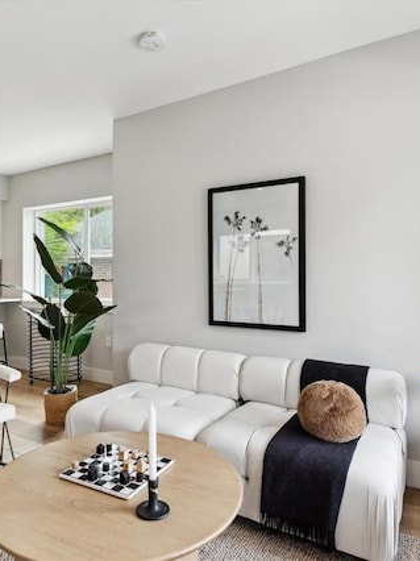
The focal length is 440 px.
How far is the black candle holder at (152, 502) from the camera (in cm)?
138.8
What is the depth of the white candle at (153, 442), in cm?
130.6
